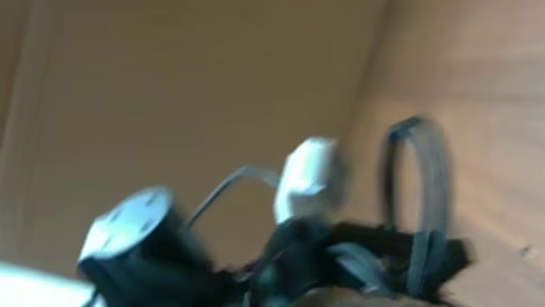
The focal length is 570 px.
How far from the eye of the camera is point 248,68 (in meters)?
1.02

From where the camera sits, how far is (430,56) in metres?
0.81

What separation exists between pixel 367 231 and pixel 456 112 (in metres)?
0.40

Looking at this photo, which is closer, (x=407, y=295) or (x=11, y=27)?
(x=407, y=295)

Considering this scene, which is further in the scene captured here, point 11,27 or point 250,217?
point 250,217

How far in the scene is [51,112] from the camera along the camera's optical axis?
998mm

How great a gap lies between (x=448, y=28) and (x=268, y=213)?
48.5 cm

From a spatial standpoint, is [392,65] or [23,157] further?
[23,157]

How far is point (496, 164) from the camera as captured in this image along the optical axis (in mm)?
598

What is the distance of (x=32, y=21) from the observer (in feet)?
3.15

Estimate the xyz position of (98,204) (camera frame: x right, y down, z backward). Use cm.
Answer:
(-31.9, 9.4, -104.3)

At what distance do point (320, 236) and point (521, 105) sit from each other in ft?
1.13

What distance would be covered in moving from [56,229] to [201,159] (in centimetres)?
29.6

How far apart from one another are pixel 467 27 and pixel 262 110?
421mm

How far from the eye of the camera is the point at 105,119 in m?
1.01

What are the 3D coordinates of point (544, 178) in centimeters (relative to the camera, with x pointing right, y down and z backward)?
(25.1, 2.3, -52.5)

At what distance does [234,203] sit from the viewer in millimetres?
1068

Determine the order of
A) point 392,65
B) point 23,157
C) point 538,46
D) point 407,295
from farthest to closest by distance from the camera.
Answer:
point 23,157 > point 392,65 > point 538,46 > point 407,295

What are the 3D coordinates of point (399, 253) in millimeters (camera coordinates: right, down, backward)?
(77, 61, -348)

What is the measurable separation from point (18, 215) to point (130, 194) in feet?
0.67

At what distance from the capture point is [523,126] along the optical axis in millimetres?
570

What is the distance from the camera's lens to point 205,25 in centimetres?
99.9

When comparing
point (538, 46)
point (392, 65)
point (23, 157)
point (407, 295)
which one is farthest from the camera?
point (23, 157)
